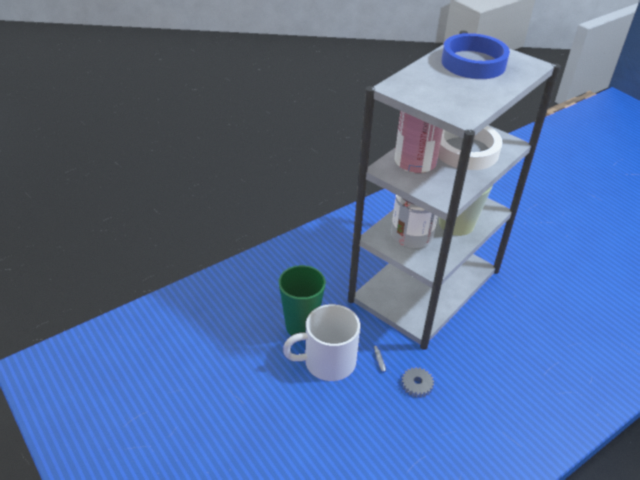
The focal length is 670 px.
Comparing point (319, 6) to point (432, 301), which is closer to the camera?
point (432, 301)

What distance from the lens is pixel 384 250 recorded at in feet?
3.435

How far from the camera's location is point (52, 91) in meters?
2.993

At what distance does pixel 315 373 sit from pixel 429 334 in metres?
0.192

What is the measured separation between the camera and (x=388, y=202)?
1370 mm

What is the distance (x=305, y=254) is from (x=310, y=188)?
4.261 ft

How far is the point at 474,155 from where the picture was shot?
0.971 metres

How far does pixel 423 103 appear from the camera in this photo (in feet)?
2.826

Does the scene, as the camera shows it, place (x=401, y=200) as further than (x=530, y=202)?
No

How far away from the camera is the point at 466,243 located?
1.065 meters

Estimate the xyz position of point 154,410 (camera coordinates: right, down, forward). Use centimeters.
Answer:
(-24.6, 25.3, 98.9)

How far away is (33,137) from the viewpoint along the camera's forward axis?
272.1cm

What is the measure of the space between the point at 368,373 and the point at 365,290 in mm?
168

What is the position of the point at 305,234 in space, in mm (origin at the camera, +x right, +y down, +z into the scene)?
(-28, -11, 1289)

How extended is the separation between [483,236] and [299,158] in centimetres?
165.9

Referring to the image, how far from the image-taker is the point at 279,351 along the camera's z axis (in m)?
1.078

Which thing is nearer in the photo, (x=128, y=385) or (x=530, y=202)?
(x=128, y=385)

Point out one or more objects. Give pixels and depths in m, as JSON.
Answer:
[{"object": "cup", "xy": [301, 287], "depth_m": 1.095}, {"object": "mug", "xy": [329, 331], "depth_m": 1.079}]
